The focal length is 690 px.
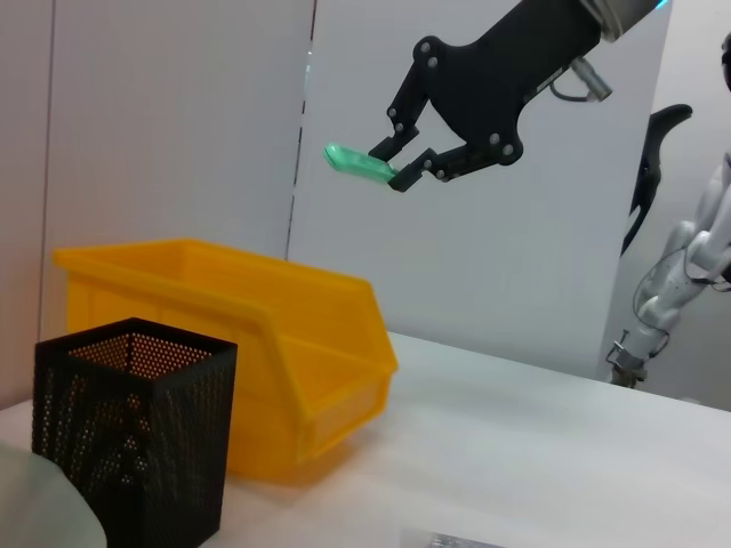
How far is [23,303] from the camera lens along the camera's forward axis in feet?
1.700

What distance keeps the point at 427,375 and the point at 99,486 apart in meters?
0.431

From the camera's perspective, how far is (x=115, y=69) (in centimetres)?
55.9

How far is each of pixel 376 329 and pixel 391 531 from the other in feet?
0.526

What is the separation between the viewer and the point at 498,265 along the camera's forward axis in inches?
32.60

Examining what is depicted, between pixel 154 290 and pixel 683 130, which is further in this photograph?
pixel 683 130

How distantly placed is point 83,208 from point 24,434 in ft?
0.586

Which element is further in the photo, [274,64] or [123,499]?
[274,64]

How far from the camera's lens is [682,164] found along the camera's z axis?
91.96 inches

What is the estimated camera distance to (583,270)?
0.803 metres

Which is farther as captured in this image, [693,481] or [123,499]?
[693,481]

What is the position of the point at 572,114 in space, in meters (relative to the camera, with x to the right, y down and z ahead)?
(0.238, -0.181, 0.777)

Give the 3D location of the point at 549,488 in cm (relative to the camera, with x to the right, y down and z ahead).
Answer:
(13.8, 15.2, 50.6)

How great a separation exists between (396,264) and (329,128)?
186 millimetres

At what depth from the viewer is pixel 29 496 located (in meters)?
0.321

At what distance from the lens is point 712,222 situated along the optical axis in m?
1.992

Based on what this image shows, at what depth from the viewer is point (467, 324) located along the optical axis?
85.1 centimetres
